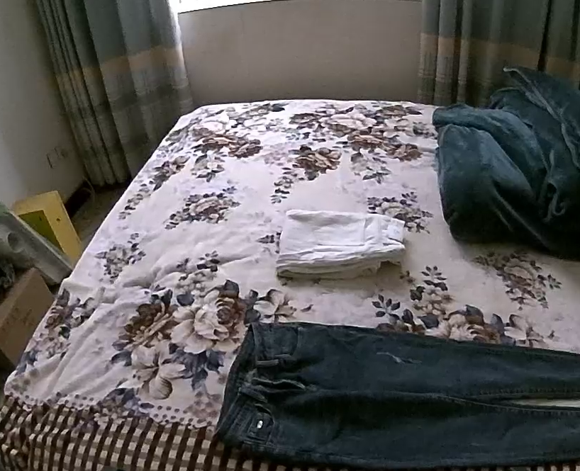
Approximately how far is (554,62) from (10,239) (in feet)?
8.122

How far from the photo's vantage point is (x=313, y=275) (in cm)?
101.3

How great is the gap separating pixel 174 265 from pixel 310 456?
24.91 inches

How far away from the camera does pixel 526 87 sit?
131.2 centimetres

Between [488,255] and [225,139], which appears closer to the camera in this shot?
[488,255]

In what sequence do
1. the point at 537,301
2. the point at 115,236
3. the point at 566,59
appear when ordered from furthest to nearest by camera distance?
the point at 566,59
the point at 115,236
the point at 537,301

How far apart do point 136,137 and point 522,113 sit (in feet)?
6.242

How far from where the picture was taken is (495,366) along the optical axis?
30.68 inches

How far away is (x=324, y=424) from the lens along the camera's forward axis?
70.5cm

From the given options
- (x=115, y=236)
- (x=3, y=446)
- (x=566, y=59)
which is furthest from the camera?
(x=566, y=59)

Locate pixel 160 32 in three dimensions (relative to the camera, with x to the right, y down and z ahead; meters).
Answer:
(-0.642, -1.056, 1.953)

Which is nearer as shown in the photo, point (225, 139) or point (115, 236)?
point (115, 236)

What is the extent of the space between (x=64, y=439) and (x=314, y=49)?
1.978 m

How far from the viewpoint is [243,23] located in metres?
2.019

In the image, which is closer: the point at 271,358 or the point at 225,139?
the point at 271,358

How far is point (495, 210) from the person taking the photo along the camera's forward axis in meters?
1.044

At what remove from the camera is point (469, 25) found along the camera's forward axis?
167.8cm

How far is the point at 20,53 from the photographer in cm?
178.2

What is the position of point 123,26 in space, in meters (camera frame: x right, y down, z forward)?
(-0.824, -1.095, 1.892)

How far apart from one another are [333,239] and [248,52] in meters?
1.474

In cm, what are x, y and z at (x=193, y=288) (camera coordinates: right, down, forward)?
(-23.3, 12.2, 102.0)

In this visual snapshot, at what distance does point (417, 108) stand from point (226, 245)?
1.122m

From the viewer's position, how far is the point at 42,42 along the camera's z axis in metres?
1.938
